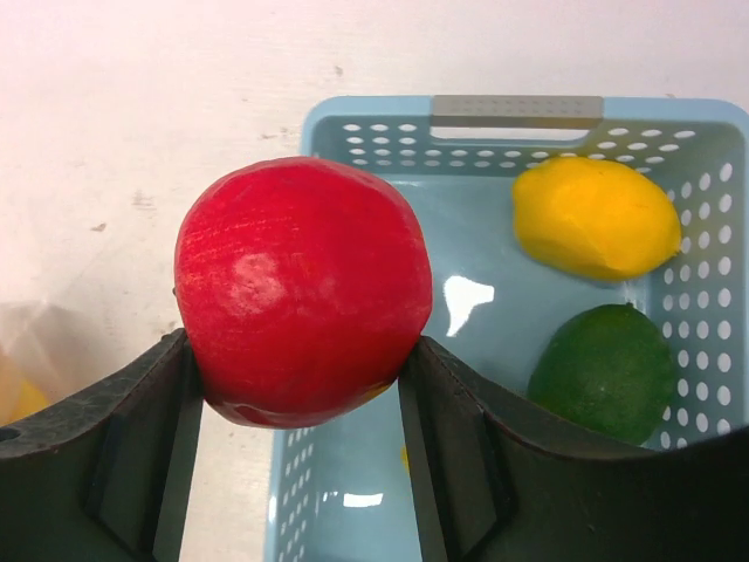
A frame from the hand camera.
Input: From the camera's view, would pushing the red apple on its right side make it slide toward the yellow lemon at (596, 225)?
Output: No
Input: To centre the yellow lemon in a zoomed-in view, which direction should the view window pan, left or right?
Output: Right
